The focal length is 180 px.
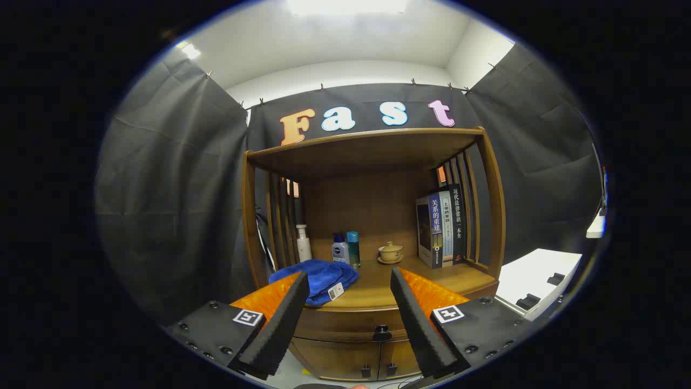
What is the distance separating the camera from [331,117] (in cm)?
102.5

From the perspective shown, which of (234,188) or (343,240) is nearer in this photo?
(343,240)

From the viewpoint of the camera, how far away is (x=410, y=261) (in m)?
0.60

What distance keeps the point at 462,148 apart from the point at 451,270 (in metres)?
0.42

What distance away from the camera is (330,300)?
350mm

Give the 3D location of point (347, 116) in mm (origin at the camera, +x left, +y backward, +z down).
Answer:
(13, -1005, -621)

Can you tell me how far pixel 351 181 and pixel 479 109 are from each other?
3.912ft

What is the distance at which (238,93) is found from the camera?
45.41 inches

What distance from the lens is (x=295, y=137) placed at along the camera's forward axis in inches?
43.10

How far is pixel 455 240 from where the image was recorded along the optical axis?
0.47 metres

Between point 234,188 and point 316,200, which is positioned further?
point 234,188

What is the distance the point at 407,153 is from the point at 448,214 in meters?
0.25

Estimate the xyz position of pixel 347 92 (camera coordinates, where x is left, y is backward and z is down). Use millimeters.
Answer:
(15, -1023, -880)

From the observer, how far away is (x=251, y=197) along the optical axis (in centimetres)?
39.9

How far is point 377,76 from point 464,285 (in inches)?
58.65

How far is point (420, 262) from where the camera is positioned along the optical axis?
0.57m

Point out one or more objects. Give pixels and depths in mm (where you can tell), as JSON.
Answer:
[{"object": "white box", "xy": [540, 281]}, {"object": "lidded tea cup", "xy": [390, 252], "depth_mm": 591}, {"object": "white bottle", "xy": [304, 243], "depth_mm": 602}, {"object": "blue towel", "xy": [318, 278], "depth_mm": 369}, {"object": "small dark knob", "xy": [382, 330], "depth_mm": 305}, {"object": "countertop", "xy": [378, 289], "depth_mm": 408}]

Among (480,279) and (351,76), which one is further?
(351,76)
